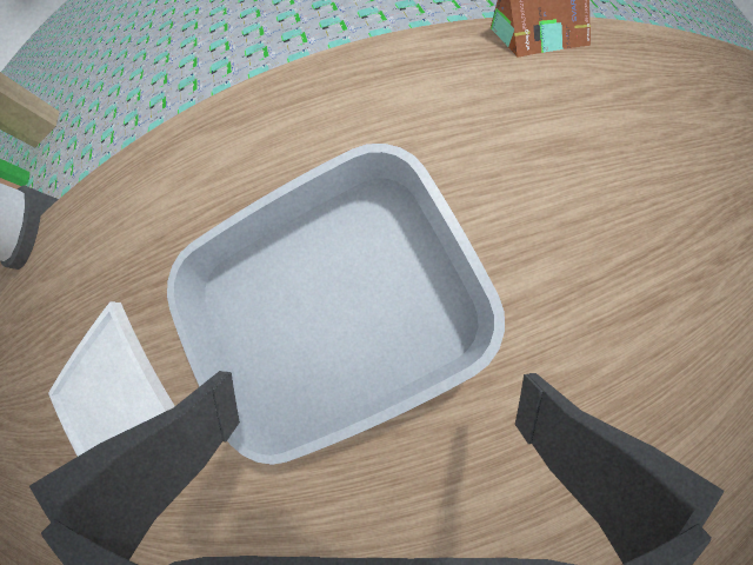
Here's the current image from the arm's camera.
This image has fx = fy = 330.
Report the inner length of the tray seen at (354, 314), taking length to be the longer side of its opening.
0.13m.
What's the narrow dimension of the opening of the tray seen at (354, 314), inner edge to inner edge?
0.11m.
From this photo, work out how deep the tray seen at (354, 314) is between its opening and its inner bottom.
0.03m.
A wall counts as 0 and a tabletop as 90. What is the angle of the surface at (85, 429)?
90°.
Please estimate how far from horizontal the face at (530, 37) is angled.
58°.
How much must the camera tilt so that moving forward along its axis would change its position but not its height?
82°.
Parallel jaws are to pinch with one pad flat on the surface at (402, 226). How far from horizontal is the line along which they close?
90°.
